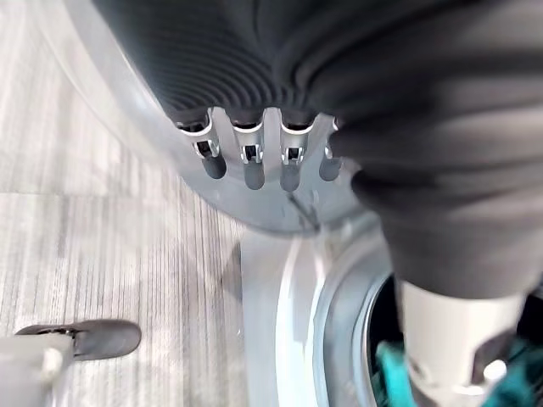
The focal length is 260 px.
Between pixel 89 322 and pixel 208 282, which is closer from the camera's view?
pixel 89 322

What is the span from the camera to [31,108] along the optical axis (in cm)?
52.0

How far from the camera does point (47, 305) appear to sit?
0.44 meters

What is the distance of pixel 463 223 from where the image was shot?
58 millimetres

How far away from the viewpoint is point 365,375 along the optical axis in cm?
28.0

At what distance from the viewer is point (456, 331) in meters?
0.07

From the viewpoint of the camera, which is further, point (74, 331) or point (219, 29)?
point (74, 331)

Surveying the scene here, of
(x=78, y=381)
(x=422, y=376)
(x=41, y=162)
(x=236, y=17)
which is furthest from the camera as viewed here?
(x=41, y=162)

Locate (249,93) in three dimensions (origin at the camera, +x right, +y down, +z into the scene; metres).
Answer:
(-0.010, -0.042, 0.090)

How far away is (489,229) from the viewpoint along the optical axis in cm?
5.6

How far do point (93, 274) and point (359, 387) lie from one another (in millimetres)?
473

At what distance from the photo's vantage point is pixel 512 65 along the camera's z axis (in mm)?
40

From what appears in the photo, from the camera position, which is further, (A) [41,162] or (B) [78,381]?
(A) [41,162]

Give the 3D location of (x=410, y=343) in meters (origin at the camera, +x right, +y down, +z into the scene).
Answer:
(0.039, 0.037, 0.080)

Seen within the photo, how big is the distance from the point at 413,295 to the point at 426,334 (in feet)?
0.03

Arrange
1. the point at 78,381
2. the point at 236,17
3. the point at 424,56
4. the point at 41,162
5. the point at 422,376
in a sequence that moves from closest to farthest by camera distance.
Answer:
1. the point at 424,56
2. the point at 236,17
3. the point at 422,376
4. the point at 78,381
5. the point at 41,162

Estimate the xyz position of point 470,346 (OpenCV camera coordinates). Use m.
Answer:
(0.046, 0.031, 0.064)

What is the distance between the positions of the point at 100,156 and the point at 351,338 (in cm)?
57.4

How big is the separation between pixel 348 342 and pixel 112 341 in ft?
1.36

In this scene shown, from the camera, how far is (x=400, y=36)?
4.3cm

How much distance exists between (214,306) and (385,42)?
1.885 ft

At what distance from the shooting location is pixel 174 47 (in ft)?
0.24

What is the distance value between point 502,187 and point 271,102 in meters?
0.07
